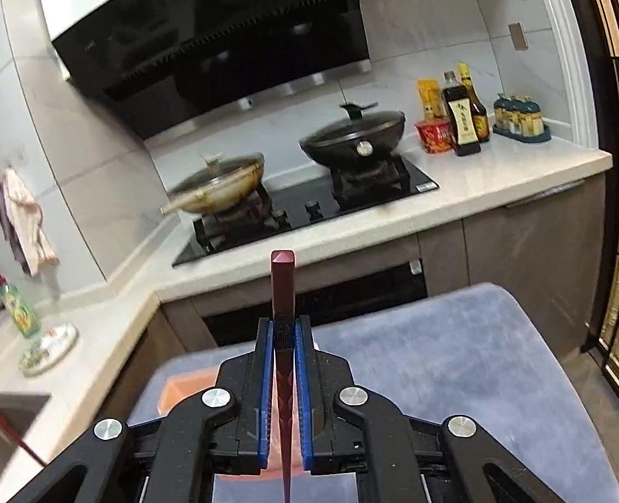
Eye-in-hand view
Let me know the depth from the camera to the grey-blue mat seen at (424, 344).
49.5 centimetres

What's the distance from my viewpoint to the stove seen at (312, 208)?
92.0 centimetres

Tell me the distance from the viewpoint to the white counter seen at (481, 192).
74.9 centimetres

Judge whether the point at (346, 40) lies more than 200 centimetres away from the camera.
No

